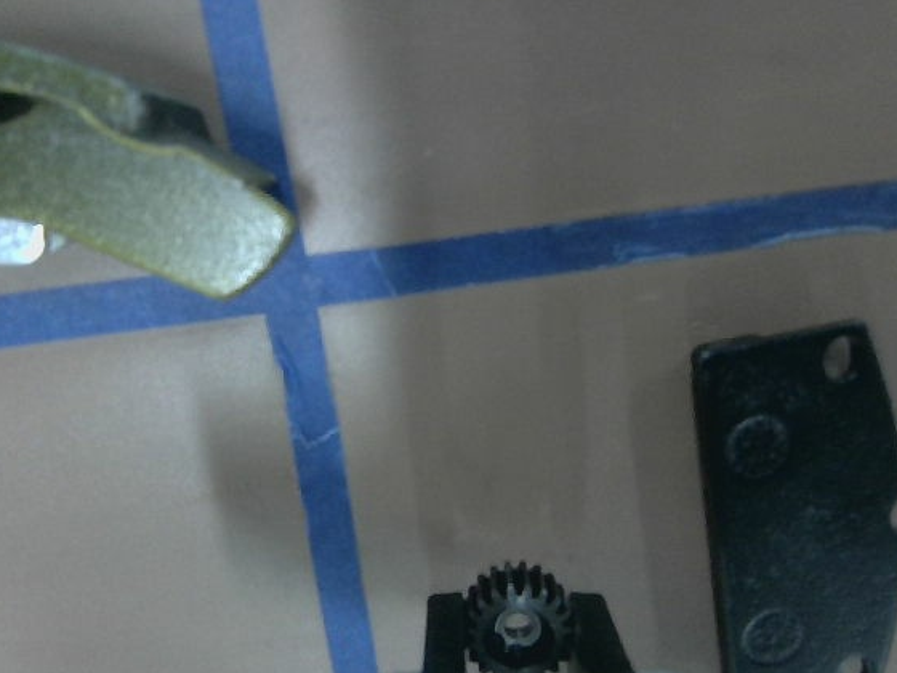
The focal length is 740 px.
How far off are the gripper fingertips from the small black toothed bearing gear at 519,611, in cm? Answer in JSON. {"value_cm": 2.2}
